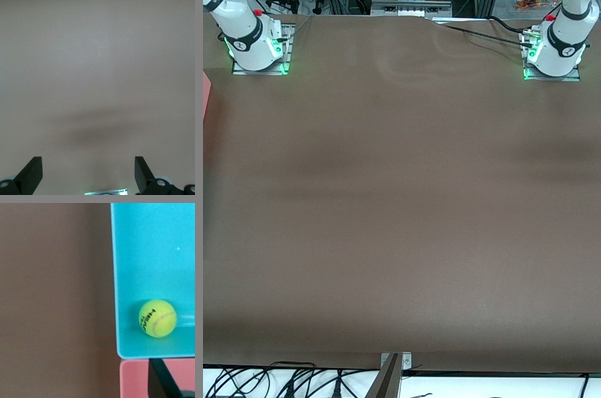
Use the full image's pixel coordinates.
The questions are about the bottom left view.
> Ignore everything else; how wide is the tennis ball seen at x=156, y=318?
approximately 6.7 cm
